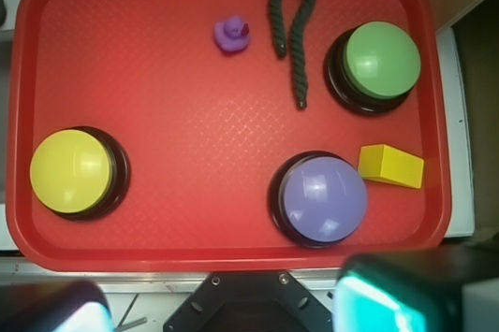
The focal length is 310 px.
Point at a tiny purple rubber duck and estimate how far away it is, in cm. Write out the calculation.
Location: (232, 32)
Endpoints: (232, 16), (232, 51)
Span in the image = 51 - 16 = 35 px
True span ≈ 3.2 cm
Depth = focal length * true span / span in the image = 310 * 3.2 / 35 = 28.3 cm
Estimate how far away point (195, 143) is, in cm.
29.6
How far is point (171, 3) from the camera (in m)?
0.304
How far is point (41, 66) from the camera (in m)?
0.297
